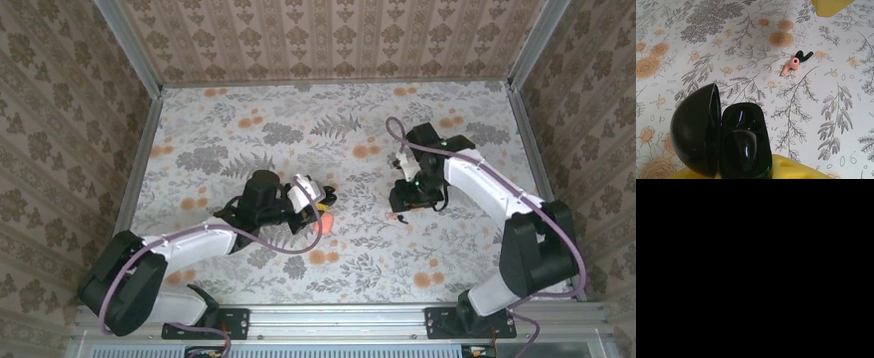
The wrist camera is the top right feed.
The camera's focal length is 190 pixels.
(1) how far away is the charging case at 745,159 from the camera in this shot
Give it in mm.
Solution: 64mm
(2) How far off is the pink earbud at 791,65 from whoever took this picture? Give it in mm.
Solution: 267mm
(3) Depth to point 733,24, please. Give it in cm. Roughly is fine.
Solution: 35cm
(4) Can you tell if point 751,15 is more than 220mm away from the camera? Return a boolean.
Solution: True
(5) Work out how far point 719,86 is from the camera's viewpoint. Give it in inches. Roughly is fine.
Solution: 10in
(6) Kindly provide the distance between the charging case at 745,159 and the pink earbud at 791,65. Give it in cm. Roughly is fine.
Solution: 22cm
